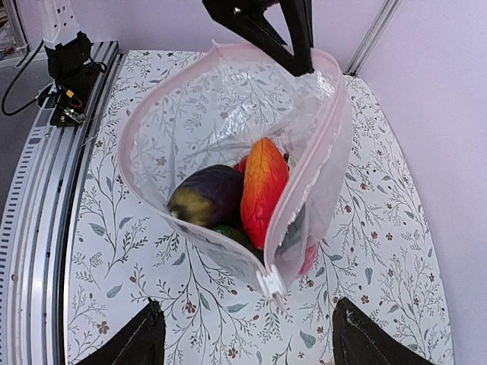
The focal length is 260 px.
[INFO] required lateral move for the dark purple toy eggplant: Left.
[INFO] the dark purple toy eggplant forward offset from the gripper tips along the gripper's axis: 115 mm.
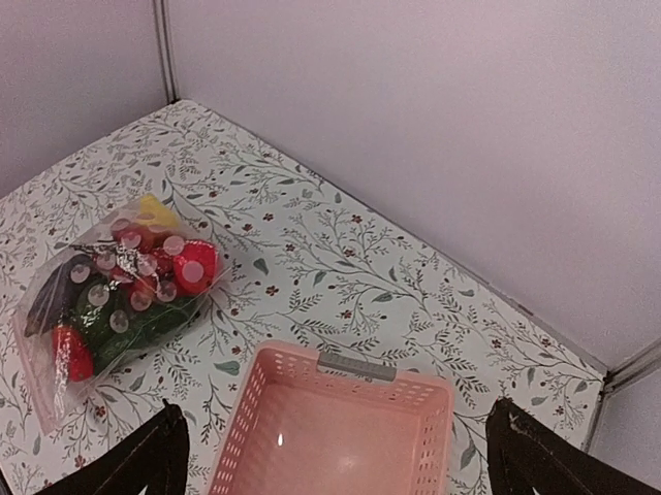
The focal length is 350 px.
[INFO] required lateral move for the dark purple eggplant: Left.
[INFO] the dark purple eggplant forward offset from the gripper tips along the gripper's axis: 208 mm.
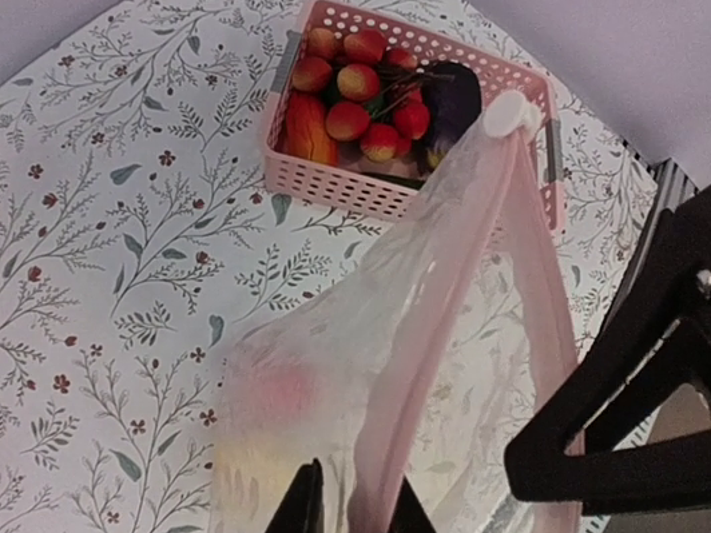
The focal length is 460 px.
[INFO] the pink basket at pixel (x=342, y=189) forward offset from the gripper tips along the gripper's axis: 323 mm.
